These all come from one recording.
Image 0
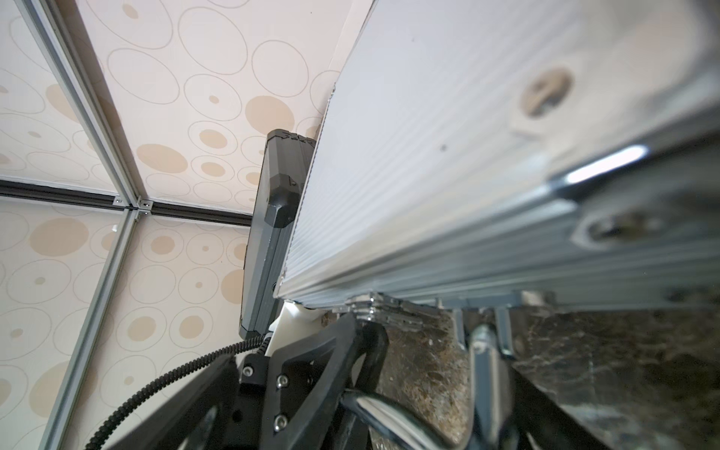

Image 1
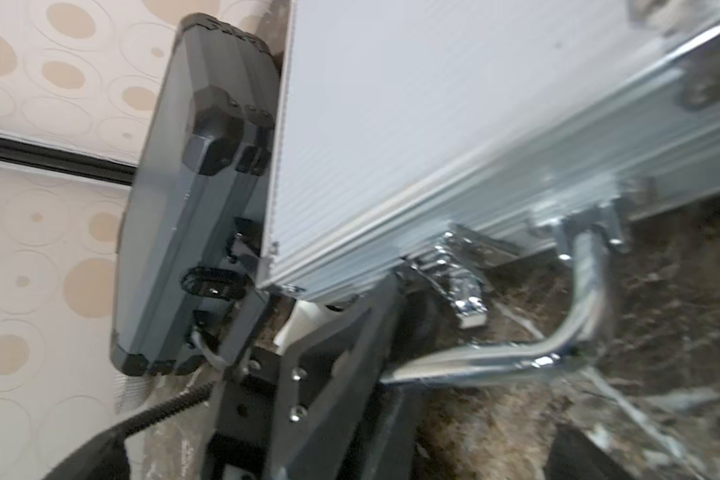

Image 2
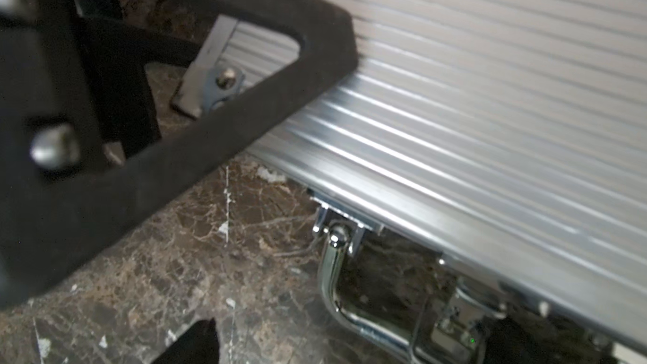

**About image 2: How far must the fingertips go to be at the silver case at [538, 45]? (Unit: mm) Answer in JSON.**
{"result_mm": 91}

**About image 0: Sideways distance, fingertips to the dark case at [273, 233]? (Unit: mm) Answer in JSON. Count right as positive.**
{"right_mm": -116}

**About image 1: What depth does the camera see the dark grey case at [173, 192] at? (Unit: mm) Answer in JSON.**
{"result_mm": 365}

